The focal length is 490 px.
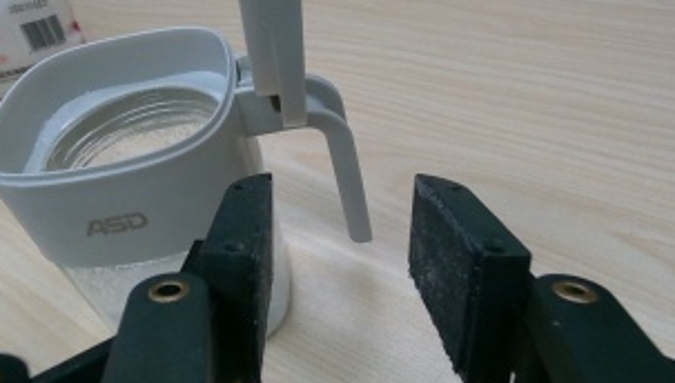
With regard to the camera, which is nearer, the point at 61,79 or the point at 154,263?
the point at 154,263

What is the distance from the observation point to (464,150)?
0.262 meters

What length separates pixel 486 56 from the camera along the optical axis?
32.4 cm

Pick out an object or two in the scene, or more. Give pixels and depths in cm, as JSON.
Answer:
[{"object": "jar", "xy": [132, 165], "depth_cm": 11.8}]

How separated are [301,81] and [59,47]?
29.6 cm

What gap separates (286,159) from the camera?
0.270 metres

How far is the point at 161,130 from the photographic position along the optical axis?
0.174 meters

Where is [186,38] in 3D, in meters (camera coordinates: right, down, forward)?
(-0.053, -0.053, 0.164)

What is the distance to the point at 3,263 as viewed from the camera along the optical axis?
23.3cm

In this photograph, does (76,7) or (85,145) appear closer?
(85,145)

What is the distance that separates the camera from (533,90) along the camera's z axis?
0.294m

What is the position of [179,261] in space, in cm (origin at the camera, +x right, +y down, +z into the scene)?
(-4.7, 2.1, 14.2)

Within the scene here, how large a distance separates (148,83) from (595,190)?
203mm

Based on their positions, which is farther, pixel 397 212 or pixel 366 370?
pixel 397 212

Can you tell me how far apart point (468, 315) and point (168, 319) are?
4.6 centimetres

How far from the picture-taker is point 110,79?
16.9 cm

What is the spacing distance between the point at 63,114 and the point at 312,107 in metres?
0.088

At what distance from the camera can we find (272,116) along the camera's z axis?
0.136 m
